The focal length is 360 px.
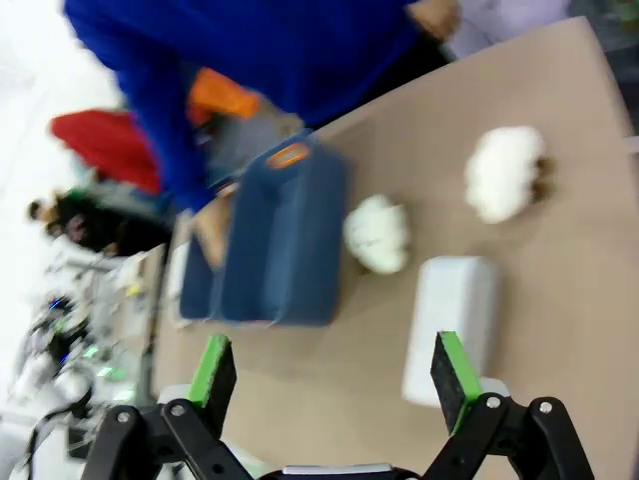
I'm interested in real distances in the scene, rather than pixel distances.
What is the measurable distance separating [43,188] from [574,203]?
4310mm

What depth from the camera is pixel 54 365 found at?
79.9cm

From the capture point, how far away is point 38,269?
9.797ft

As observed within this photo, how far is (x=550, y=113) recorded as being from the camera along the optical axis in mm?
316

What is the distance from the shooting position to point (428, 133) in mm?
447

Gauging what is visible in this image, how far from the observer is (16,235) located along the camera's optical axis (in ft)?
9.367

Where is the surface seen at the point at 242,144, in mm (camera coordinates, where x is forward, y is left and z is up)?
(3304, 745, 973)

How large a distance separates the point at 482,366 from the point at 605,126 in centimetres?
27.1

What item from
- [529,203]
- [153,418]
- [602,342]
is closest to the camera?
[153,418]

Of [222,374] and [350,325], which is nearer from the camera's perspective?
[222,374]

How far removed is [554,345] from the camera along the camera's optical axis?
269 mm

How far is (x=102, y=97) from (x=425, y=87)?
420.6cm

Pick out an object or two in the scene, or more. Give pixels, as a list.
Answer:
- clock (449, 324)

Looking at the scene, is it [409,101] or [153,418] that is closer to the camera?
[153,418]

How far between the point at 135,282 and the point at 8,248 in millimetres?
2307

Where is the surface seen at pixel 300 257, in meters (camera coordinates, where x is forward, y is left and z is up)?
(0.447, 0.025, -0.013)

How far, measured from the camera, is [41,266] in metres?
3.010

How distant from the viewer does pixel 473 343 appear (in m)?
0.296
